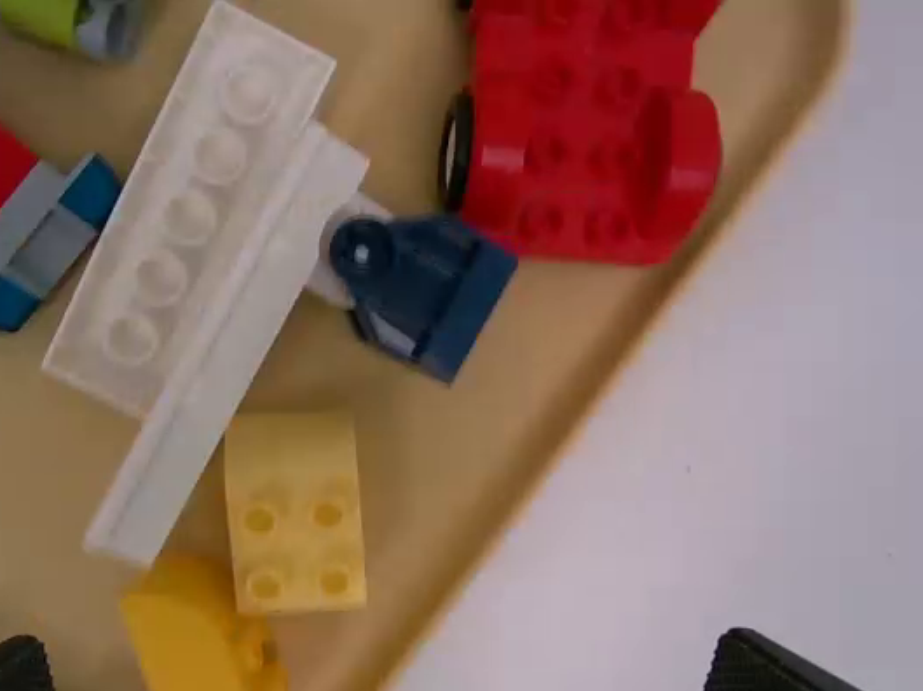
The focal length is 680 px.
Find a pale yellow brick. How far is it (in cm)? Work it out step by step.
Position in the image: (297, 515)
Edges: (286, 414), (301, 613)
Span in pixels = sqrt((301 - 286)**2 + (613 - 414)**2) = 200 px
Actual span ~ 4.9 cm
Distance = focal length * actual span / span in pixels = 680 * 4.9 / 200 = 16.7 cm
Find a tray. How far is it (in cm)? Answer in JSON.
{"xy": [478, 496], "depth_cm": 18.5}
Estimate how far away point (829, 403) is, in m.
0.190
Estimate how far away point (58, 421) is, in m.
0.179
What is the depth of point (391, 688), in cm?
18.8
